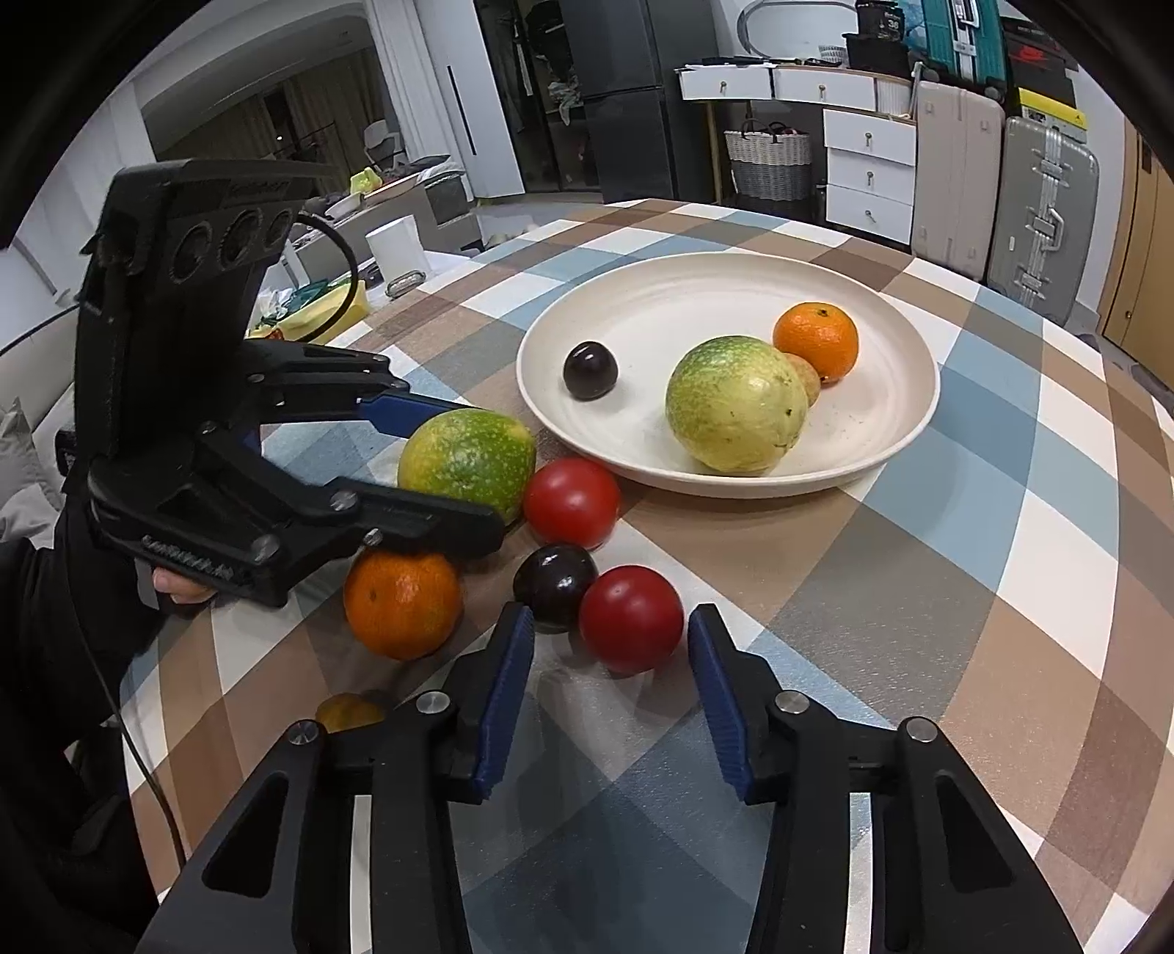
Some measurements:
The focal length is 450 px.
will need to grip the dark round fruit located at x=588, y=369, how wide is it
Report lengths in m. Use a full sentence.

The dark round fruit located at x=588, y=369 is roughly 0.025m across.

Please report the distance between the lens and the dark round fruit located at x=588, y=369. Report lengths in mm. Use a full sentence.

The depth of the dark round fruit located at x=588, y=369 is 193mm.

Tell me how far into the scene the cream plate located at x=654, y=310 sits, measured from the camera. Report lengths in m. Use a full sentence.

Along the camera's viewing axis, the cream plate located at x=654, y=310 is 0.253m out.

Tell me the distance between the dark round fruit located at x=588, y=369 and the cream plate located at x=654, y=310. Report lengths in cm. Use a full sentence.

From the dark round fruit located at x=588, y=369 to the cream plate located at x=654, y=310 it is 9.2cm.

